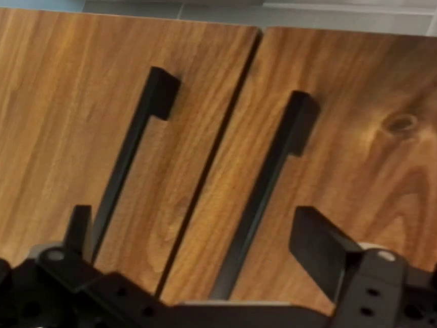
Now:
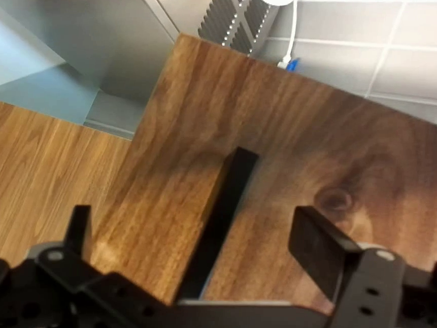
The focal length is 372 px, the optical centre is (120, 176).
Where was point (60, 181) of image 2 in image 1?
[16, 95]
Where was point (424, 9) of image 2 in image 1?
out of view
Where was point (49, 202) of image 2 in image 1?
[4, 126]
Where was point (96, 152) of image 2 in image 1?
[62, 43]
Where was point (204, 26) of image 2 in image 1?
out of view
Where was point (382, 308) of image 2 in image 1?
on the gripper
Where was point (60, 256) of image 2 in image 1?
on the gripper
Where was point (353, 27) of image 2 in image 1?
out of view
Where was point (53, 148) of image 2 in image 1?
[6, 50]
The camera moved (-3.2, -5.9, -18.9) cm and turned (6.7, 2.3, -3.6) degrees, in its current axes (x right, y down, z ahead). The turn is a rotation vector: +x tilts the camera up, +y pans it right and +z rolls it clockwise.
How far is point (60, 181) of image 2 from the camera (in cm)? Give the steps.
Same point in image 1: (16, 95)
Lens distortion: small
With the camera's turn undone = (16, 95) rotated by (-6.7, -2.3, 3.6) degrees = (6, 132)
Parallax in x = 6 - 60 = -54 px
Pixels from centre = 6 - 120 = -114 px
Depth = (focal length * move right - pixels from centre * move ahead) / parallax = (372 * (-3.2) - (-114) * (-18.9)) / (-54) = (-1190.4 - 2154.6) / (-54) = -3345 / (-54) = 61.9 cm
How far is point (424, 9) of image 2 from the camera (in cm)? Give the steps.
Same point in image 1: out of view, so can't triangulate
Depth ≈ 71.9 cm
